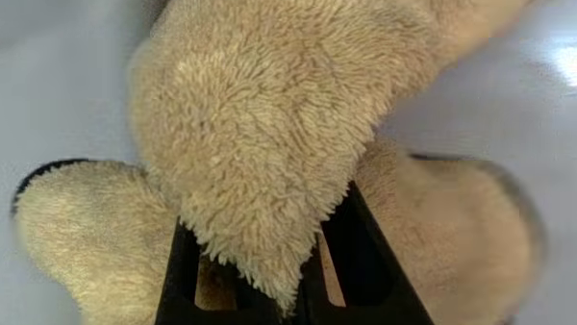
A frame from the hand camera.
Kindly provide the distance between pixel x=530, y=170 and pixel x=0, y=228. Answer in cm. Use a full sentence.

The 3D distance between pixel x=530, y=170 and pixel x=0, y=228 comes to 26.4 centimetres.

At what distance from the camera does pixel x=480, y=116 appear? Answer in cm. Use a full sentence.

The camera sees pixel x=480, y=116 at a depth of 27.3 centimetres.

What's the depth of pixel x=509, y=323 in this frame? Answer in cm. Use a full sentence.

Seen from the camera, pixel x=509, y=323 lies at a depth of 28.4 centimetres.

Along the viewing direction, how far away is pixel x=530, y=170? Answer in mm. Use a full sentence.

Relative to the camera, pixel x=530, y=170 sits at a depth of 275 millimetres.

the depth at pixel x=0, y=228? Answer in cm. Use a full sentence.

The depth of pixel x=0, y=228 is 32.1 centimetres.

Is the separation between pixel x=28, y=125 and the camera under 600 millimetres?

Yep

